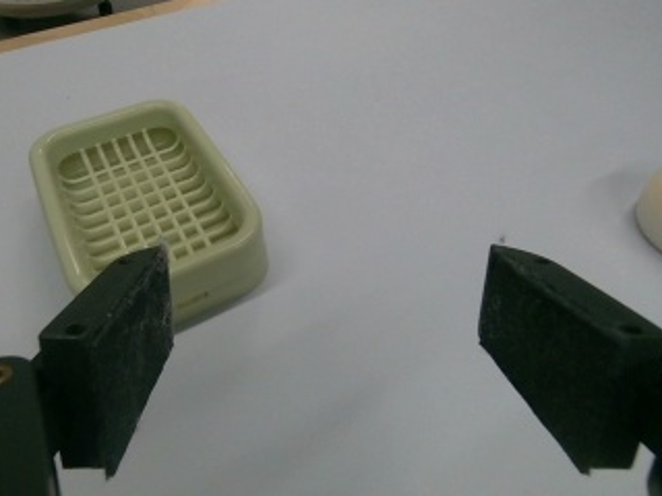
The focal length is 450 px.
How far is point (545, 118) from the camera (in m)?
0.292
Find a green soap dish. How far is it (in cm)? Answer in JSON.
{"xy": [147, 203], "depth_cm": 22.8}
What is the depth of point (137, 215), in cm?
21.9
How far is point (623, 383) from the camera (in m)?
0.065
